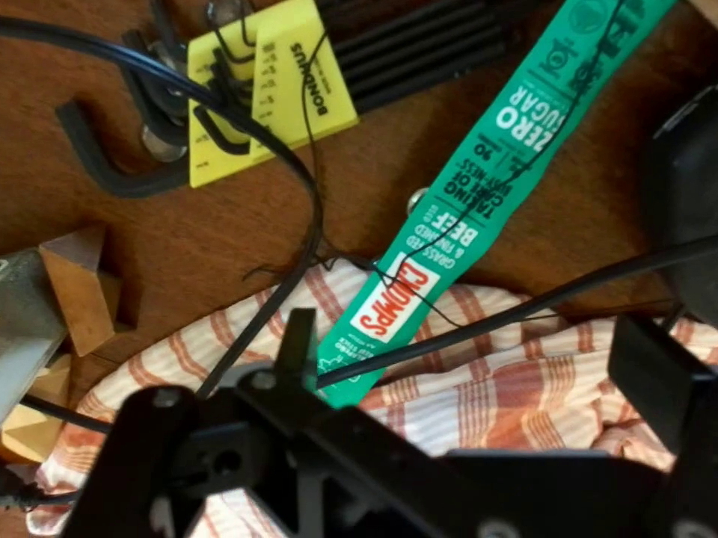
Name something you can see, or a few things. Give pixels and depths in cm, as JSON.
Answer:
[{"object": "black curve", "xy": [315, 206], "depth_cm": 21.7}, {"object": "green wrapper", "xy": [450, 202], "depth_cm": 21.5}]

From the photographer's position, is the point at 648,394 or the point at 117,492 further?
the point at 648,394

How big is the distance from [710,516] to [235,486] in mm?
87

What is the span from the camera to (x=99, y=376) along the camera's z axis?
30.4cm

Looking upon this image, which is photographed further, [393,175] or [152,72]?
[393,175]

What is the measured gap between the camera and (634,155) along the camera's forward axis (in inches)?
9.33

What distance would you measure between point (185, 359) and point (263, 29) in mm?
170

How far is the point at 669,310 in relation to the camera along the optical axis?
27.7 centimetres

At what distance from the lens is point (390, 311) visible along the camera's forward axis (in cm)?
24.1

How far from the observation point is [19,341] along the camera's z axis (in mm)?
229

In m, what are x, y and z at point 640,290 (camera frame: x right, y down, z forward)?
(0.141, 0.011, 0.275)

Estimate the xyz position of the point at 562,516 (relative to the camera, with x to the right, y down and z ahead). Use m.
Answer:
(0.030, 0.037, 0.082)

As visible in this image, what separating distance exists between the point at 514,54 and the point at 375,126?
60 mm

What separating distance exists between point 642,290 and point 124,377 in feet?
0.887

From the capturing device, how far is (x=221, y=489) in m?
0.115

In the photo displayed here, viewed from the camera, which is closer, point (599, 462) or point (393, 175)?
point (599, 462)

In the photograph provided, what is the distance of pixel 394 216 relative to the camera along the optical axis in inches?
9.87

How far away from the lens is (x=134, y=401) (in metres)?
0.106
